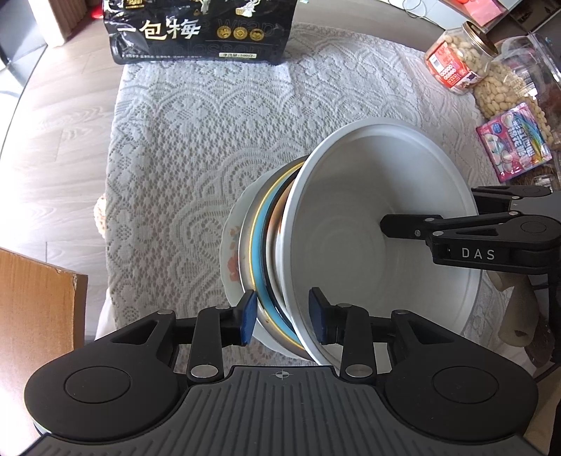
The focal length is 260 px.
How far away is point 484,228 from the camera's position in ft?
0.388

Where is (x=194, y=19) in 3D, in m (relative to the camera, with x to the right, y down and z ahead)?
(-0.101, -0.246, 0.217)

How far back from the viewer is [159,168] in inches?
10.01

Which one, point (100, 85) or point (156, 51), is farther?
point (100, 85)

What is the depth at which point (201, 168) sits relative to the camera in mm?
266

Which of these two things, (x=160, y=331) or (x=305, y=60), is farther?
(x=305, y=60)

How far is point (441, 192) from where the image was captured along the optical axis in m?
0.145

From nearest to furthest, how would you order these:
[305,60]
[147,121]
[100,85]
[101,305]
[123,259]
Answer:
[123,259] → [147,121] → [305,60] → [101,305] → [100,85]

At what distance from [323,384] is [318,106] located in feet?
1.073

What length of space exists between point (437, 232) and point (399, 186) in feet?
0.127

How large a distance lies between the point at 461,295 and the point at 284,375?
0.472 feet

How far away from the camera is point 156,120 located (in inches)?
10.35

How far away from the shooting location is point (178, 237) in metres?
0.247

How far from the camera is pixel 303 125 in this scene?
30.1 centimetres

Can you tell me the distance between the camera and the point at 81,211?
0.587 m

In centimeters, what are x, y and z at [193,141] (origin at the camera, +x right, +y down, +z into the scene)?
(-9.8, -10.0, 26.9)

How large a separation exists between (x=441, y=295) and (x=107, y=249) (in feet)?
0.989
